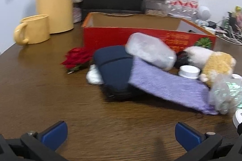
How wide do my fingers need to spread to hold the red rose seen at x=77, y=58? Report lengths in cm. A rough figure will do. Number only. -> 5
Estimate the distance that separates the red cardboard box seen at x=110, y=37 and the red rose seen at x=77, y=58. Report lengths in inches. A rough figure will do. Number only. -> 4
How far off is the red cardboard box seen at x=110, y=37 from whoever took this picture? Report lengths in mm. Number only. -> 339
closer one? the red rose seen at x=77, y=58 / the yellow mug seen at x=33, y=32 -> red rose
